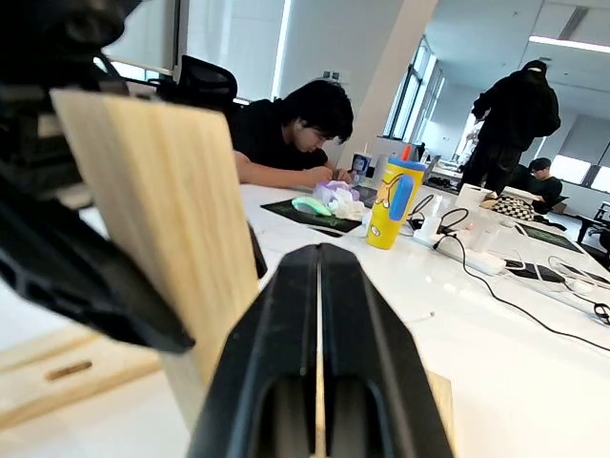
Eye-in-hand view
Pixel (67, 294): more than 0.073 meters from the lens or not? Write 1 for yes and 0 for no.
1

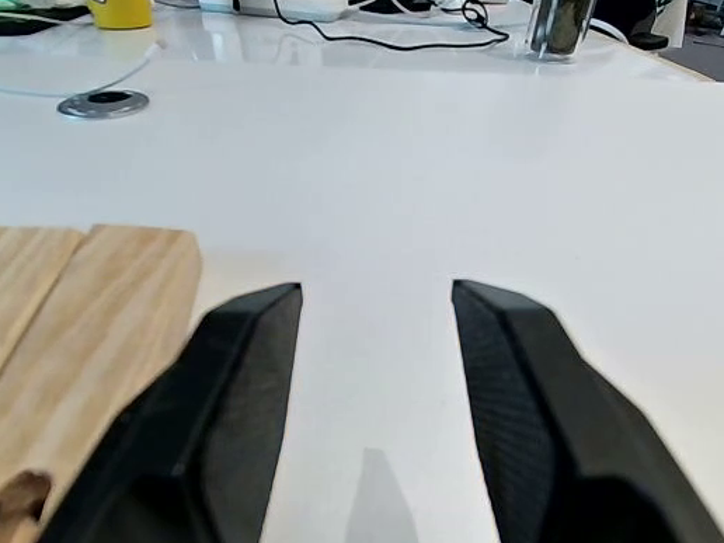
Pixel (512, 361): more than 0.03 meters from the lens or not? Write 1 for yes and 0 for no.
1

